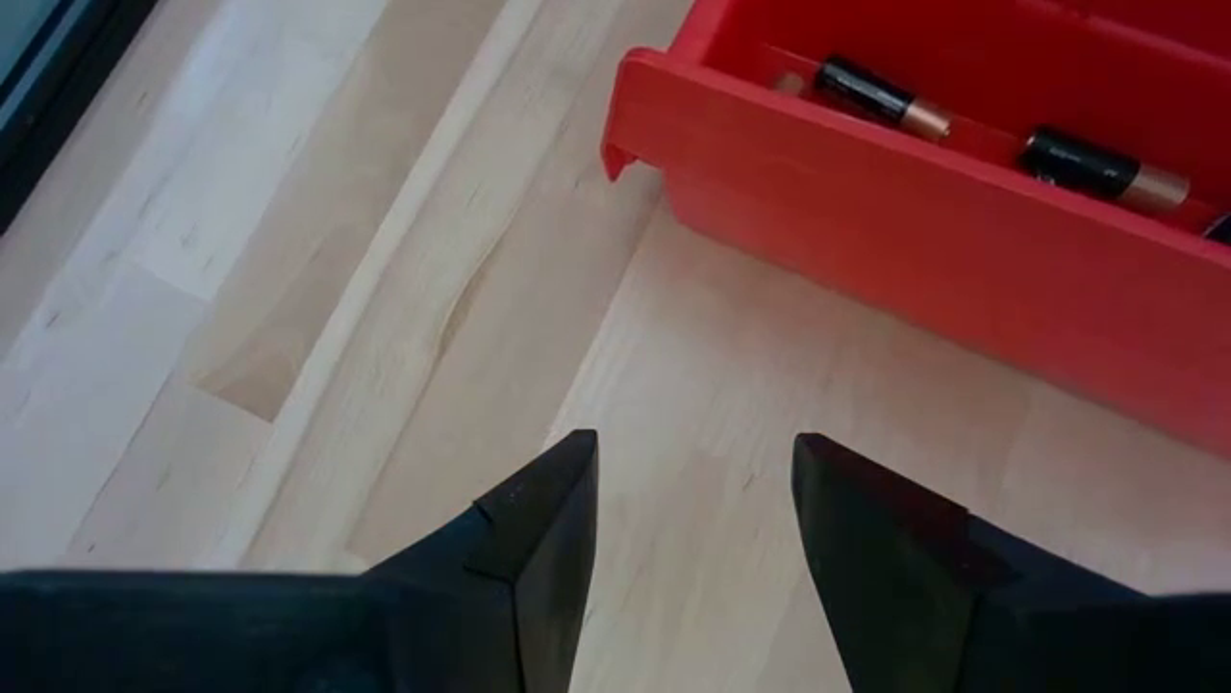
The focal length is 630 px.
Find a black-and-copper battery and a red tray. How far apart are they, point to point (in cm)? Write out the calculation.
Black-and-copper battery: pixel (843, 79), depth ≈ 21.7 cm
Red tray: pixel (1080, 287), depth ≈ 13.3 cm
Offset in the image plane ≈ 8.4 cm
Depth offset = 21.7 − 13.3 = 8.4 cm
Straight-line distance = √(offset in the image plane² + depth offset²) = √(8.4² + 8.4²) = 11.9 cm
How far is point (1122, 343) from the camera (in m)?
0.149
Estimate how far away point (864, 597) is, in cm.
7.9
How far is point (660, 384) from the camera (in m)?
0.215
